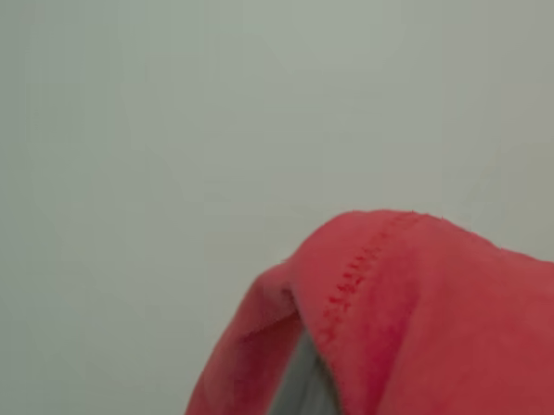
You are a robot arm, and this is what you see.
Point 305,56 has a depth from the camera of 459 millimeters.
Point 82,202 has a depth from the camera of 441 millimeters.
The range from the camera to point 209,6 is 441 millimeters.
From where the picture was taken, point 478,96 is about 495 millimeters away.
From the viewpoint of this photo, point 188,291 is 463 millimeters away.
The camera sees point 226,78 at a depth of 450 millimeters.
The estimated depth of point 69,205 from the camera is 439 millimeters.
